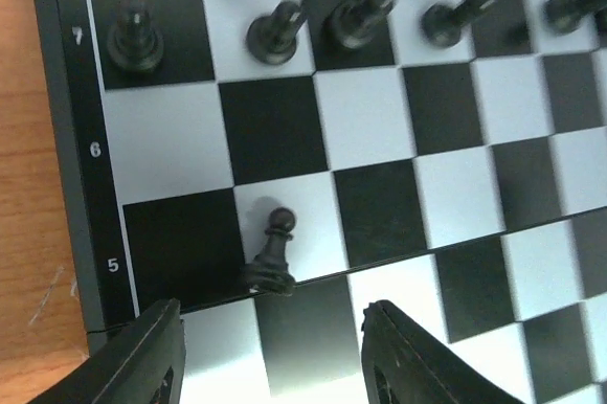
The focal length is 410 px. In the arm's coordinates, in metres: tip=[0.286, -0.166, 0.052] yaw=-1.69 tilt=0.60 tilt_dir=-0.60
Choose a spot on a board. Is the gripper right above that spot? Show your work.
Board: at (441, 175)
Where the gripper would land: (247, 303)
Error right in the image: about 0.068 m
Error up in the image: about 0.039 m
Image right, in the arm's axes = (cos(yaw), sin(yaw)) = (cos(-1.69), sin(-1.69)) = (-0.119, -0.993)
Image up, in the arm's axes = (-sin(yaw), cos(yaw)) = (0.993, -0.119)
Move = error right * image right + error up * image up = 0.068 * (-0.119, -0.993) + 0.039 * (0.993, -0.119) = (0.031, -0.072) m
New position = tip + move = (0.286, -0.166) + (0.031, -0.072) = (0.317, -0.238) m
Length of the move = sqrt(0.031^2 + (-0.072)^2) = 0.078 m
Lined up (within 0.02 m)? 0.078 >= 0.02, so no
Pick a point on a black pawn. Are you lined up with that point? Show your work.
Black pawn: at (443, 21)
Where the gripper would land: (247, 303)
Error right in the image: about 0.066 m
Error up in the image: about 0.091 m
Image right, in the arm's axes = (cos(yaw), sin(yaw)) = (cos(-1.69), sin(-1.69)) = (-0.119, -0.993)
Image up, in the arm's axes = (-sin(yaw), cos(yaw)) = (0.993, -0.119)
Move = error right * image right + error up * image up = 0.066 * (-0.119, -0.993) + 0.091 * (0.993, -0.119) = (0.083, -0.076) m
New position = tip + move = (0.286, -0.166) + (0.083, -0.076) = (0.369, -0.242) m
Length of the move = sqrt(0.083^2 + (-0.076)^2) = 0.113 m
Lined up (within 0.02 m)? 0.113 >= 0.02, so no
